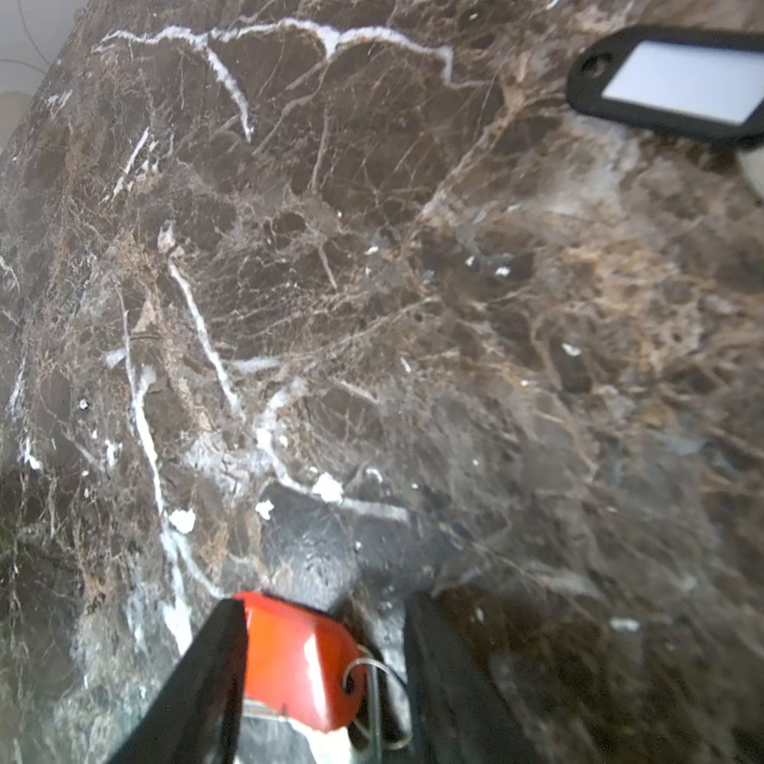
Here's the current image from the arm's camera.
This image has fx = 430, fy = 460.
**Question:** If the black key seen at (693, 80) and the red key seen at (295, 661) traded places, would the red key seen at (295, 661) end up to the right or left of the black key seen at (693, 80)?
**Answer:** Right

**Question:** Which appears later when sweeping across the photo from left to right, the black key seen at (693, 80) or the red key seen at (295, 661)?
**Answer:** The black key

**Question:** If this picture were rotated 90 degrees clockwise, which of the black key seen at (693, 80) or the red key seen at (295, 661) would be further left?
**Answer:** The red key

